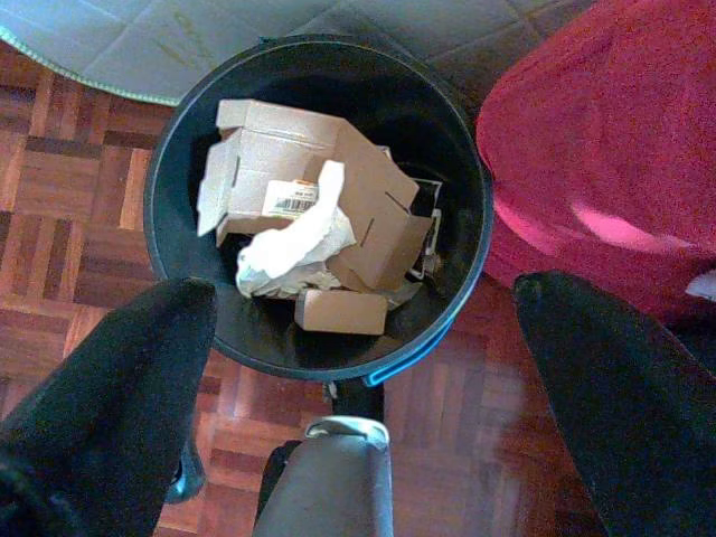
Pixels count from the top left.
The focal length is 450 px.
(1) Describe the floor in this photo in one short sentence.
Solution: It is a reddish-brown wooden parquet floor.
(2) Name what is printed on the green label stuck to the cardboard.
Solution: The label is white, not green; it has a barcode.
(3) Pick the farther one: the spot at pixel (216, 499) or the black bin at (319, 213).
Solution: spot at pixel (216, 499)
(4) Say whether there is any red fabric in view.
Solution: Yes, on the right side.
